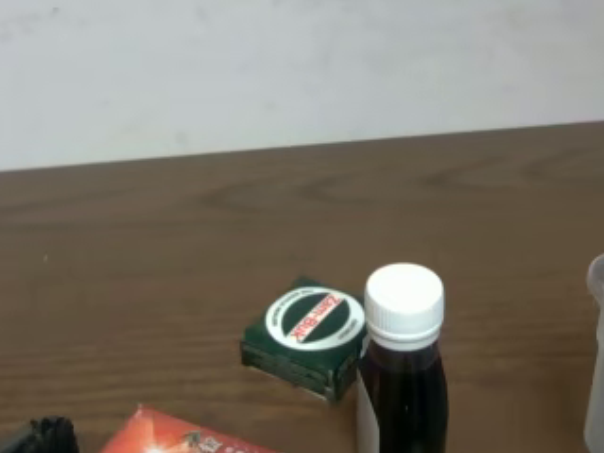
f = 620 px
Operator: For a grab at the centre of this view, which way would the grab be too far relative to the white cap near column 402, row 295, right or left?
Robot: Left
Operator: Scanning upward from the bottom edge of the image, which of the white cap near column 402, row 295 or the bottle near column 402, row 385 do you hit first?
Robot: The bottle
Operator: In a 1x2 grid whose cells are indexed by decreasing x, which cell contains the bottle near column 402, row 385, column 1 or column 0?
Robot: Column 0
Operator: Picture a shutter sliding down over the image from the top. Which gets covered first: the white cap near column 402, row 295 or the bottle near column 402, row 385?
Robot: The white cap
